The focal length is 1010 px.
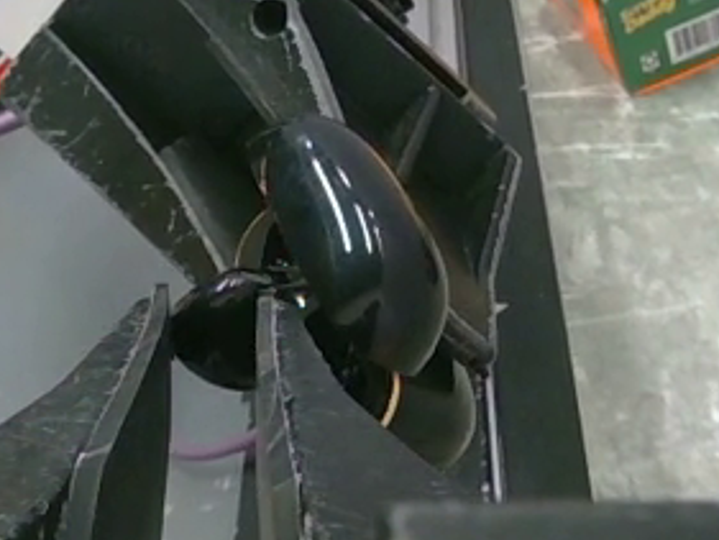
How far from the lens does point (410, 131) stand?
0.713 feet

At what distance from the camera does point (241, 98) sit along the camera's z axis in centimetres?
22.7

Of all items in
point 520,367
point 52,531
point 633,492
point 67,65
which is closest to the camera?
point 52,531

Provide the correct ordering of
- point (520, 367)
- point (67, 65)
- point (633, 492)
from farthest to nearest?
point (520, 367)
point (633, 492)
point (67, 65)

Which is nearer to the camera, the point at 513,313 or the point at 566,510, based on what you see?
the point at 566,510

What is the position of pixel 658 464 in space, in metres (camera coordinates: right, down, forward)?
(0.118, 0.077, 0.423)

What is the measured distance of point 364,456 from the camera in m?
0.090

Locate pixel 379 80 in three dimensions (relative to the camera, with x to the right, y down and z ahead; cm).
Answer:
(0.4, -4.3, 22.6)

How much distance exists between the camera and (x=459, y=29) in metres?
0.713

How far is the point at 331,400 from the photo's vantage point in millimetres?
105

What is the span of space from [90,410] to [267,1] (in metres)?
0.122

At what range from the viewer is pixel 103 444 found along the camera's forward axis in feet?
0.297

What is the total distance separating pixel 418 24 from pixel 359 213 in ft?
2.004

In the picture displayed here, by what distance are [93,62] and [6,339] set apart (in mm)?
474

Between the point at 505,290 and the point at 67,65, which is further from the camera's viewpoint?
the point at 505,290

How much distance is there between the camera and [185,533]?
0.483 meters

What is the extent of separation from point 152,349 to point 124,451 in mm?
30

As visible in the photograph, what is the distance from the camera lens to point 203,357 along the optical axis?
5.85 inches

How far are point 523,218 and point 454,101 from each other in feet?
1.088

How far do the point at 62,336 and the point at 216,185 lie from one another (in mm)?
450

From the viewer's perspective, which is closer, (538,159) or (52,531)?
(52,531)

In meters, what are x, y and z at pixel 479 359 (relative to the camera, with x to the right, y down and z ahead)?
(0.019, 0.014, 0.168)

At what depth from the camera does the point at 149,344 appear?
0.401ft
